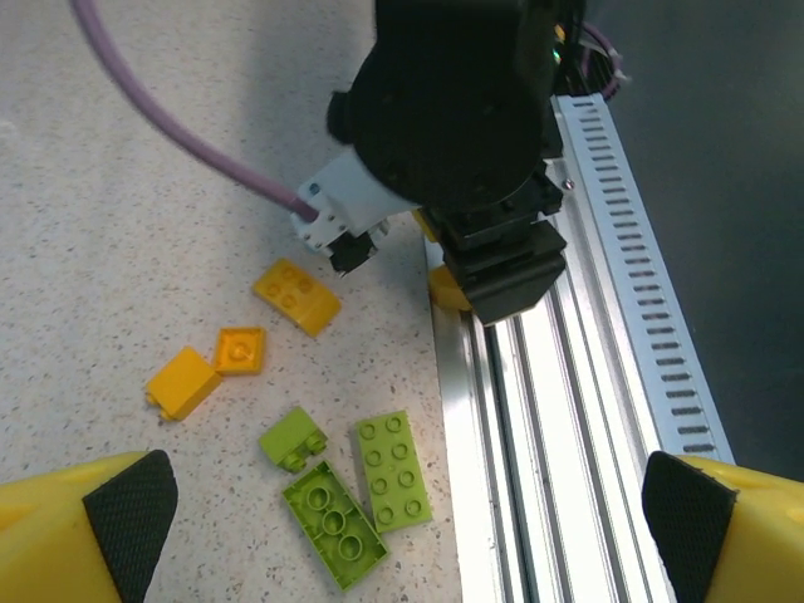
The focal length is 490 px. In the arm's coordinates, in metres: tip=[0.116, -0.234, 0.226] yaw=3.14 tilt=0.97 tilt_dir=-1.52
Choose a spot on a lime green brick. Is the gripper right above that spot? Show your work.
Lime green brick: pixel (294, 439)
Spot straight below the gripper: (437, 537)
Offset right in the image: about -0.081 m
Offset up in the image: about 0.050 m
Image right, in the arm's axes = (cos(yaw), sin(yaw)) = (cos(3.14), sin(3.14)) = (-1.000, 0.002)
Image up, in the arm's axes = (-sin(yaw), cos(yaw)) = (-0.002, -1.000)
Move = offset right * image right + offset up * image up = -0.081 * (-1.000, 0.002) + 0.050 * (-0.002, -1.000) = (0.081, -0.050) m
New position = tip + move = (0.116, -0.234) + (0.081, -0.050) = (0.197, -0.284) m
Distance to move = sqrt(0.081^2 + (-0.050)^2) = 0.095 m
Lined up (within 0.02 m)? 0.095 >= 0.02, so no
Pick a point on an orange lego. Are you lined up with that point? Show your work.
Orange lego: pixel (285, 285)
Spot straight below the gripper: (437, 537)
Offset right in the image: about -0.102 m
Offset up in the image: about 0.160 m
Image right, in the arm's axes = (cos(yaw), sin(yaw)) = (cos(3.14), sin(3.14)) = (-1.000, 0.002)
Image up, in the arm's axes = (-sin(yaw), cos(yaw)) = (-0.002, -1.000)
Move = offset right * image right + offset up * image up = -0.102 * (-1.000, 0.002) + 0.160 * (-0.002, -1.000) = (0.102, -0.160) m
New position = tip + move = (0.116, -0.234) + (0.102, -0.160) = (0.218, -0.394) m
Distance to move = sqrt(0.102^2 + (-0.160)^2) = 0.190 m
Lined up (within 0.02 m)? 0.190 >= 0.02, so no
